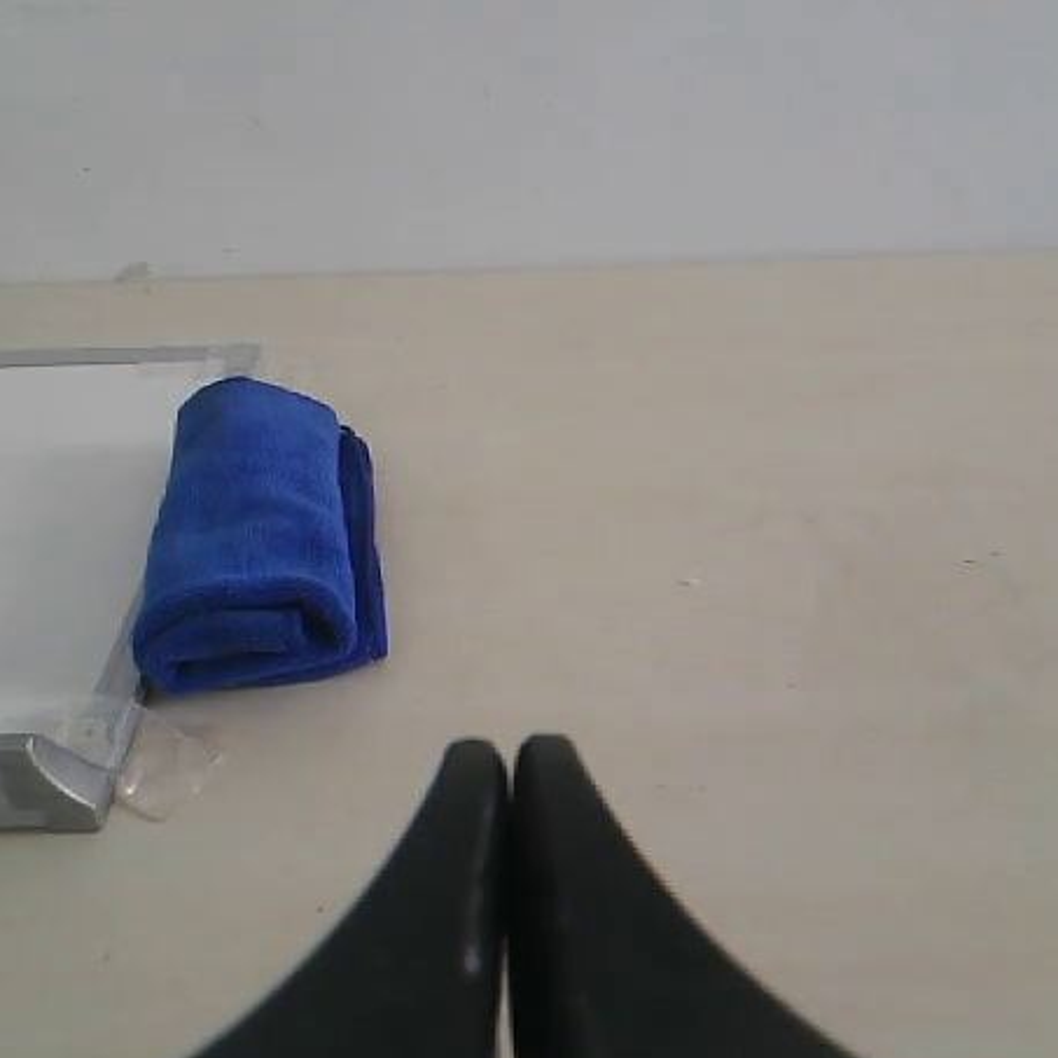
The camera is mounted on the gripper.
Prompt: For the cloth, is its width over 17 cm? Format: JSON
Response: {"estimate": false}

Prompt: Checking: how far is the cloth from my camera right now? (Unit: cm) Format: JSON
Response: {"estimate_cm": 37.0}

